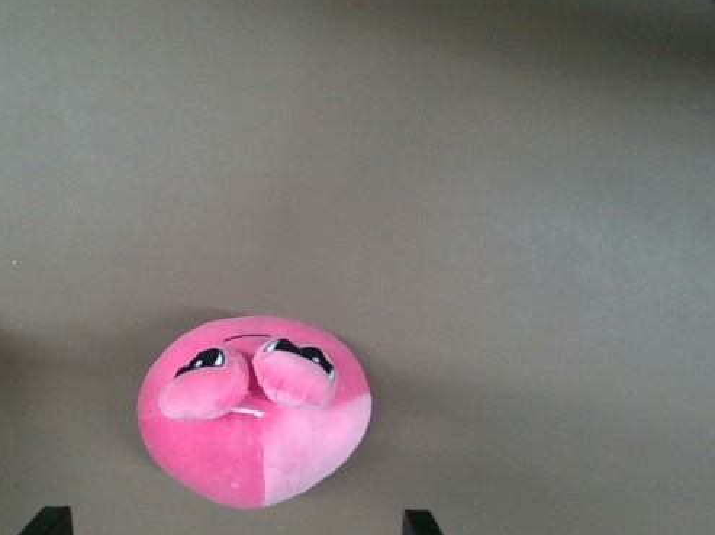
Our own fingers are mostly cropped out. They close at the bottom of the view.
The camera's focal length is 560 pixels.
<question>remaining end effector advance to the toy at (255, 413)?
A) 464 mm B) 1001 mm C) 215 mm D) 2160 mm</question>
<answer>C</answer>
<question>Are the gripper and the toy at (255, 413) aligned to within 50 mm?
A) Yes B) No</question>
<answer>A</answer>
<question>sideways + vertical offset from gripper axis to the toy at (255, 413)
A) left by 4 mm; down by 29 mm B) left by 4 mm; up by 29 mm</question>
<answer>A</answer>
